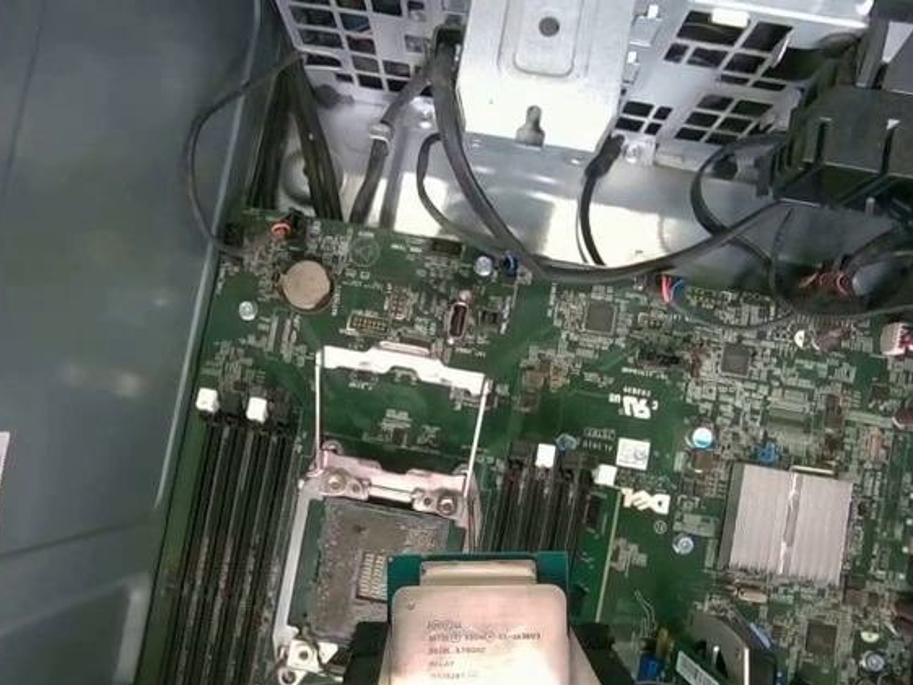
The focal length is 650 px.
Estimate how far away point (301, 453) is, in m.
0.268
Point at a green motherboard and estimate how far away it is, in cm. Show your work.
Location: (384, 350)
Edge pixels: (180, 464), (907, 564)
Apparent size = sqrt((907 - 180)**2 + (564 - 464)**2) = 734 px
Real size ~ 30.1 cm
Depth = focal length * real size / apparent size = 650 * 30.1 / 734 = 26.7 cm
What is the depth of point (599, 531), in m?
0.246
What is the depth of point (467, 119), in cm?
19.1
